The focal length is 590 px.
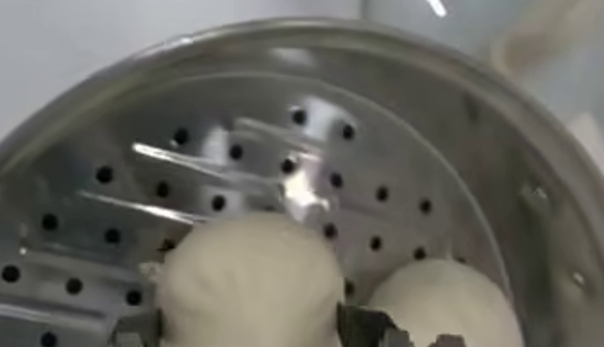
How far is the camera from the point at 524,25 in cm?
49.6

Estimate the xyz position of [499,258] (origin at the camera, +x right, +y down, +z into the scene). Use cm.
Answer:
(9.6, 4.2, 30.3)

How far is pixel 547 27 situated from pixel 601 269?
1.013ft

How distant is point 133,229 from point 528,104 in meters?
0.159

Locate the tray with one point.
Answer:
(81, 251)

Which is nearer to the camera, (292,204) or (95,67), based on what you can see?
(292,204)

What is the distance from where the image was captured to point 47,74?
356 mm

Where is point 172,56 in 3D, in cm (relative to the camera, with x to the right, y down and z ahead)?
(-3.9, -3.5, 17.4)

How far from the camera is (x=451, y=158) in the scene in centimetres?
29.1

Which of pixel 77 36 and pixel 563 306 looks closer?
pixel 563 306

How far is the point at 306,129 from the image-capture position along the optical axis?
10.51 inches

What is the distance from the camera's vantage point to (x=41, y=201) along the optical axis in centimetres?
21.5

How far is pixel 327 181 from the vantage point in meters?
0.271

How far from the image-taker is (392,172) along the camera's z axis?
0.285 meters

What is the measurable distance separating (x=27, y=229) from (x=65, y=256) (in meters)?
0.018

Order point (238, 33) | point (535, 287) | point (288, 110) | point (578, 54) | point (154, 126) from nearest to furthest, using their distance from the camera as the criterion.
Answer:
point (238, 33), point (154, 126), point (288, 110), point (535, 287), point (578, 54)

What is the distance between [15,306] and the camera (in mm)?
213

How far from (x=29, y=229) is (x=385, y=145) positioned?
0.529 feet
